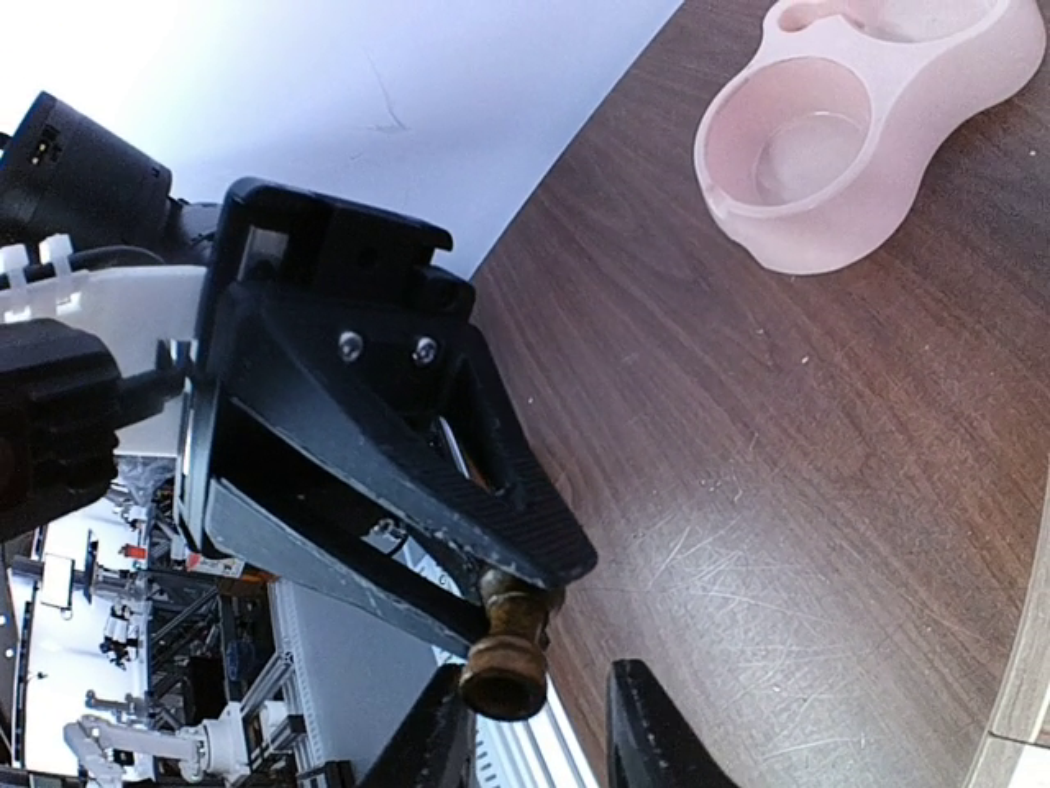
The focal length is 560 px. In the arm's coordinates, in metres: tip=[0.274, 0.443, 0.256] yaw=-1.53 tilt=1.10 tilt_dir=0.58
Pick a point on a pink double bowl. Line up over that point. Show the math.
Pink double bowl: pixel (837, 140)
Spot straight below the gripper: (867, 626)
Error right in the picture ≈ 0.070 m (as if seen from straight overhead; perspective puts the point's pixel left of the landing spot)
Error up in the picture ≈ 0.298 m
Picture right, in the arm's axes = (cos(yaw), sin(yaw)) = (cos(-1.53), sin(-1.53)) = (0.041, -0.999)
Picture up, in the arm's axes = (-sin(yaw), cos(yaw)) = (0.999, 0.041)
Move = error right × picture right + error up × picture up = 0.070 × (0.041, -0.999) + 0.298 × (0.999, 0.041) = (0.301, -0.058) m
Goal = tip + move = (0.274, 0.443) + (0.301, -0.058) = (0.575, 0.385) m
Distance to move = √(0.301² + (-0.058)²) = 0.307 m
Lined up before moving (within 0.02 m)? 0.307 ≥ 0.02, so no
